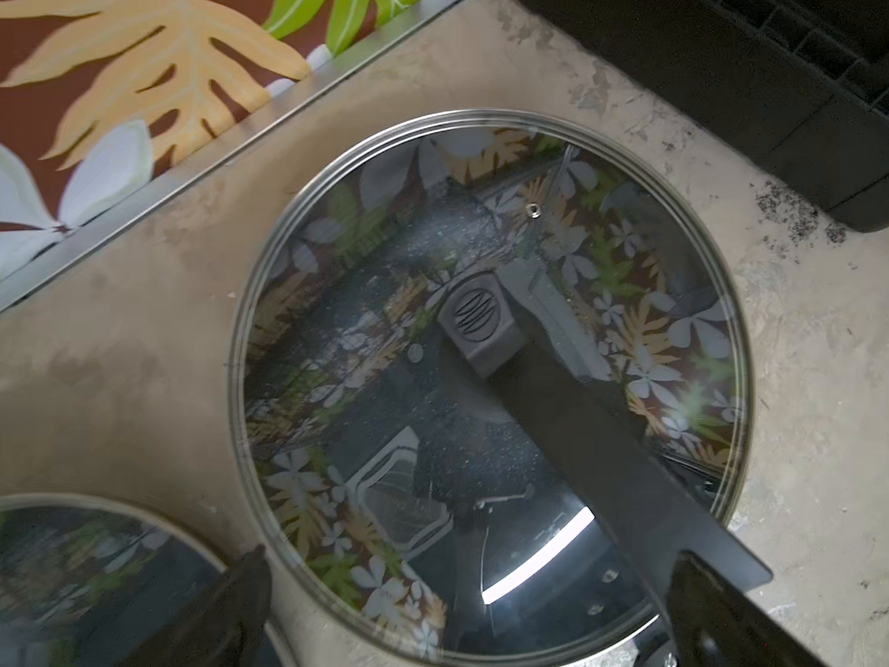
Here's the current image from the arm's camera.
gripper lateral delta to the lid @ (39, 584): 12 inches left
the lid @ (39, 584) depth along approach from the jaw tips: 5 inches
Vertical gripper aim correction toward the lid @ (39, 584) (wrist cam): down
